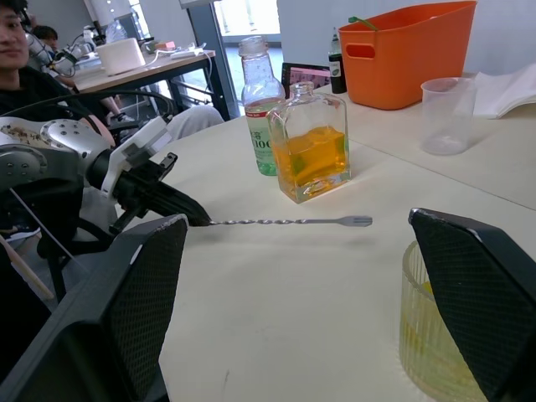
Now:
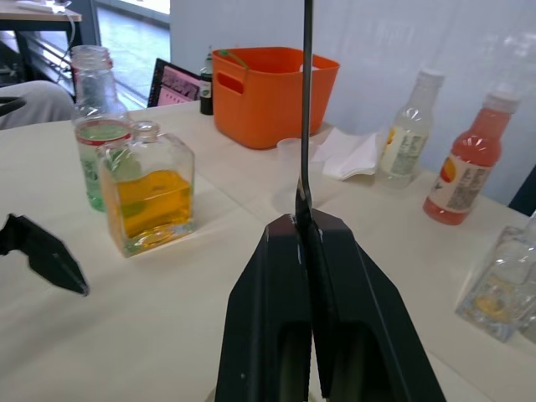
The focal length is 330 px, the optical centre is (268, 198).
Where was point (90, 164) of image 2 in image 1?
[259, 134]
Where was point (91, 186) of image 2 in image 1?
[261, 154]
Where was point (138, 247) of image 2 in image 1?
[306, 195]
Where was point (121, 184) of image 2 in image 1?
[289, 139]
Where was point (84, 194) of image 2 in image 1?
[255, 164]
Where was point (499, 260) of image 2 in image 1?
out of view
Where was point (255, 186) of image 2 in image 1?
[401, 138]
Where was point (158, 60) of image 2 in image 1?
[284, 64]
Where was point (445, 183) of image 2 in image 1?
out of view
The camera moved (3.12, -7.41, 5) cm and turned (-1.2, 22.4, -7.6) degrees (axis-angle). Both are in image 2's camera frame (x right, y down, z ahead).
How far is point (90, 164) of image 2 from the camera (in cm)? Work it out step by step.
Match in image 1: (259, 134)
Lens distortion: small
Without the rotation = (259, 134) rotated by (1.2, -22.4, 7.6) degrees = (132, 111)
Parallax in y = 111 − 164 = -53 px
Pixels from centre = 111 − 198 = -87 px
Depth = (focal length × move down − pixels from centre × move ahead) ÷ parallax = (330 × (-7.41) − (-87) × 5) ÷ (-53) = (-2445.3 − (-435)) ÷ (-53) = -2010.3 ÷ (-53) = 37.9 cm
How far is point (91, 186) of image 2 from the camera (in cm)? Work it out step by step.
Match in image 1: (261, 154)
Lens distortion: small
Without the rotation = (261, 154) rotated by (1.2, -22.4, 7.6) degrees = (131, 133)
Parallax in y = 133 − 186 = -53 px
Pixels from centre = 133 − 198 = -65 px
Depth = (focal length × move down − pixels from centre × move ahead) ÷ parallax = (330 × (-7.41) − (-65) × 5) ÷ (-53) = (-2445.3 − (-325)) ÷ (-53) = -2120.3 ÷ (-53) = 40.0 cm
